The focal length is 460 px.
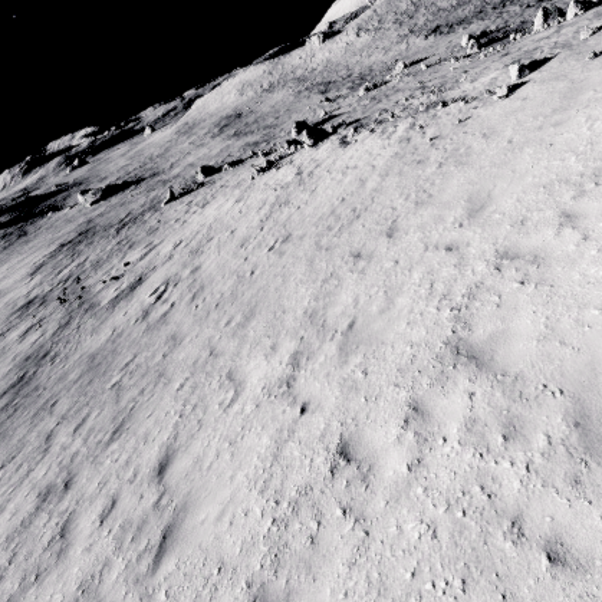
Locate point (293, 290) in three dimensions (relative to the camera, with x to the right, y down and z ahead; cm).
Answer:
(-21, -29, 1166)

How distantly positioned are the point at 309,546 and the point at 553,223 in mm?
6195

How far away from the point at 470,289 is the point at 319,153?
781 inches

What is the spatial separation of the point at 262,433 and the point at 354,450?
1975 mm

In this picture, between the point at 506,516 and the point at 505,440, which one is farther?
the point at 505,440

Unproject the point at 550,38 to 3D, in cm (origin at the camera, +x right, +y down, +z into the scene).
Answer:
(967, -1026, 1784)

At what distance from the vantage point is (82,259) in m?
36.0

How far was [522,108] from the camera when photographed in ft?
40.9

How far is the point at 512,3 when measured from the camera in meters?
63.7

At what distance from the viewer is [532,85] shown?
44.6ft

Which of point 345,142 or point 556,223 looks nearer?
point 556,223

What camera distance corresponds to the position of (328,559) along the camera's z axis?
5.42m

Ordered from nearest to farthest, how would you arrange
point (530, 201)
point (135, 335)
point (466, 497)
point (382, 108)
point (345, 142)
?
point (466, 497) → point (530, 201) → point (135, 335) → point (345, 142) → point (382, 108)

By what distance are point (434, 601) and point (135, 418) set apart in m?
7.97

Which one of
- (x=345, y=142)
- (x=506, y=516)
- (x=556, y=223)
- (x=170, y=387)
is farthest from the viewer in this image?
(x=345, y=142)

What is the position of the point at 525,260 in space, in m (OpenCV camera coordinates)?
(3.52, -0.66, 7.41)

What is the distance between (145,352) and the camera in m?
13.6

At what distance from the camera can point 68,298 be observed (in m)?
25.6

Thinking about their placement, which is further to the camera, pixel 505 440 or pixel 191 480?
pixel 191 480

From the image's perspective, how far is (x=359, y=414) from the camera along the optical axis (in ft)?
22.7

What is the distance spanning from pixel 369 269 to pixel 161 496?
608 cm

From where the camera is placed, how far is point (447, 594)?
4.46m

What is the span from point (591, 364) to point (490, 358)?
1.18 metres
